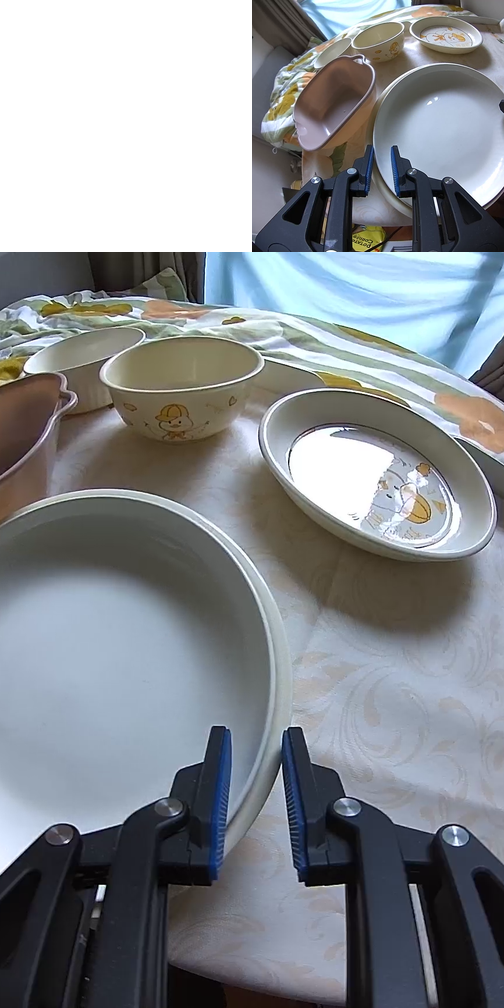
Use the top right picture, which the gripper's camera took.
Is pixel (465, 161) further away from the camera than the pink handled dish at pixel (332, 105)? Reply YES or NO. NO
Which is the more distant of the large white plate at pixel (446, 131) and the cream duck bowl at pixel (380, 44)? cream duck bowl
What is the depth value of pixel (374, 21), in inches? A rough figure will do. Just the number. 28
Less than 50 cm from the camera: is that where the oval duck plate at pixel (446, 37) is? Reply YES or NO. YES
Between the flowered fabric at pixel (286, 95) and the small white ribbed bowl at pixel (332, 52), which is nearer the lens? small white ribbed bowl
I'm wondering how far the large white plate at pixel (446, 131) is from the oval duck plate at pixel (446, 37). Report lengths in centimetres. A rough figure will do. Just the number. 24
